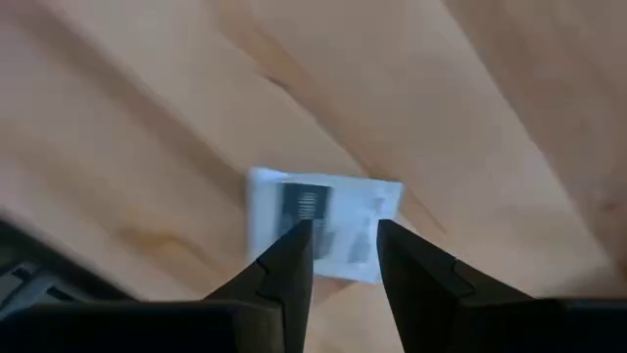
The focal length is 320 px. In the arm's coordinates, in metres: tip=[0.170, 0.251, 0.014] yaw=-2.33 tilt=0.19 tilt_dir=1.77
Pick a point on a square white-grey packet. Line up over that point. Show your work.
Square white-grey packet: at (345, 202)
Going straight down, the gripper lands at: (352, 192)
Error right in the image ≈ -0.003 m
Error up in the image ≈ -0.004 m
Image right, in the arm's axes = (cos(yaw), sin(yaw)) = (cos(-2.33), sin(-2.33)) = (-0.688, -0.725)
Image up, in the arm's axes = (-sin(yaw), cos(yaw)) = (0.725, -0.688)
Move = error right · image right + error up · image up = -0.003 · (-0.688, -0.725) + (-0.004) · (0.725, -0.688) = (-0.001, 0.005) m
Goal = tip + move = (0.170, 0.251) + (-0.001, 0.005) = (0.169, 0.256) m
Length of the move = √((-0.001)² + 0.005²) = 0.005 m
Lined up before moving (within 0.02 m)? 0.005 < 0.02, so yes
